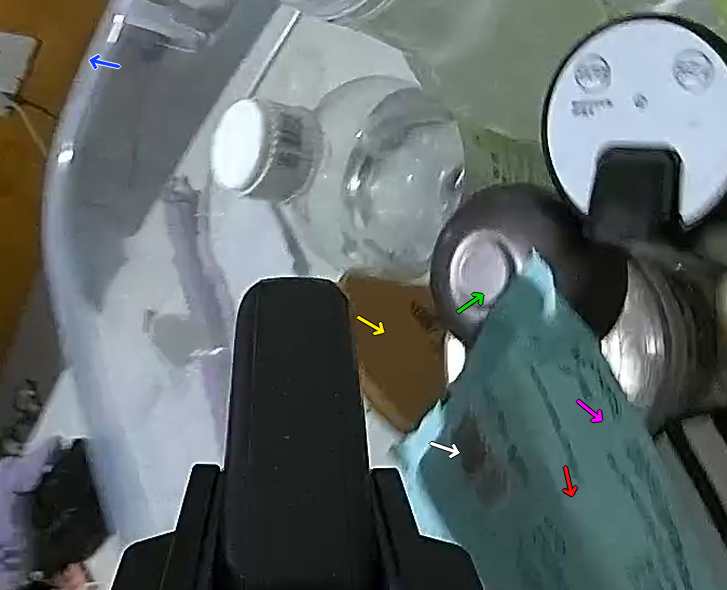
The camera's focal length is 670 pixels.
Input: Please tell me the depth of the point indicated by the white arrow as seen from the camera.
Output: 158 mm, roughly.
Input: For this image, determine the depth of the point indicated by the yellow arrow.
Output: 238 mm or so.
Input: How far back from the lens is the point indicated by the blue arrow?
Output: The camera is 209 mm from the point indicated by the blue arrow.
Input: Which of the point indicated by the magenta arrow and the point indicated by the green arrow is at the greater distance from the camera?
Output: Farther: the point indicated by the green arrow
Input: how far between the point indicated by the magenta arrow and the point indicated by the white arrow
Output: Estimated: 39 mm.
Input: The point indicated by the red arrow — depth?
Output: Maybe 129 mm.
